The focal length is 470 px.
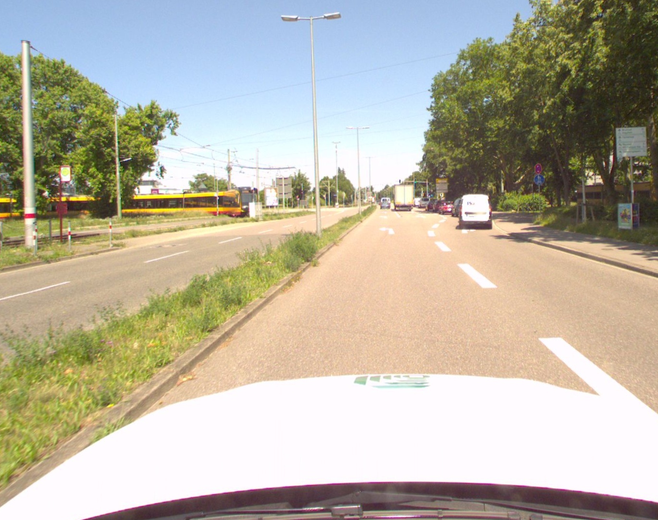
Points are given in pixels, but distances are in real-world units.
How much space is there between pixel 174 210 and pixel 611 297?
71396 millimetres

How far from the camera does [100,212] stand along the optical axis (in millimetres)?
52379

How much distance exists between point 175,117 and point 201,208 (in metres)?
16.0

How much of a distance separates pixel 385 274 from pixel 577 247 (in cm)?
685

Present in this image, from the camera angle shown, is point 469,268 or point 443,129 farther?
point 443,129

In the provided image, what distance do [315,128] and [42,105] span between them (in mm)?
50198

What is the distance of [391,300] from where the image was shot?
287 inches

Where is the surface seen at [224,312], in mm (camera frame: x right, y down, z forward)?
(-1316, 642, 6497)

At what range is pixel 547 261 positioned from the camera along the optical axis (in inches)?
433

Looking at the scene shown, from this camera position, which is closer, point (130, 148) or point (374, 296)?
point (374, 296)

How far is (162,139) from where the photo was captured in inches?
2292

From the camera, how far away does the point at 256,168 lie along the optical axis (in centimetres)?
7518

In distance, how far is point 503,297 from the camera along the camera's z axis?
7183mm

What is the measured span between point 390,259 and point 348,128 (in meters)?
35.4

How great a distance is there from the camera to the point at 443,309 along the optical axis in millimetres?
6599

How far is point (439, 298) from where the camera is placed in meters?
7.31

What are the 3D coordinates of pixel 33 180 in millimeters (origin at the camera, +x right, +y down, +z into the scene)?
(-30241, -8402, 52086)

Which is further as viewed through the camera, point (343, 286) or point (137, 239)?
point (137, 239)

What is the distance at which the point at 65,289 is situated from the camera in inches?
404

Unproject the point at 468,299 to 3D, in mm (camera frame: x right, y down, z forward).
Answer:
(2183, 590, 7139)

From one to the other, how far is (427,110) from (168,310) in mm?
47642

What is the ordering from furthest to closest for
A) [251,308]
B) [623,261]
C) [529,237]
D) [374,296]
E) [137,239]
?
[137,239], [529,237], [623,261], [374,296], [251,308]

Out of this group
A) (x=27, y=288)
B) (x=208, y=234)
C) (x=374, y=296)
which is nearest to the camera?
(x=374, y=296)
